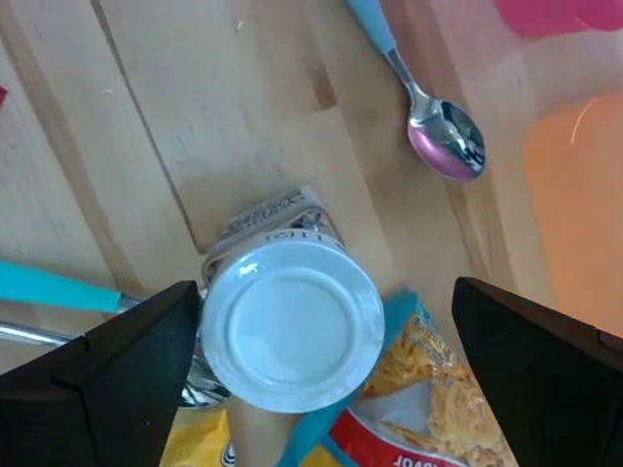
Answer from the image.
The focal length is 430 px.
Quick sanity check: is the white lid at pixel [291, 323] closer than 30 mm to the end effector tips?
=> yep
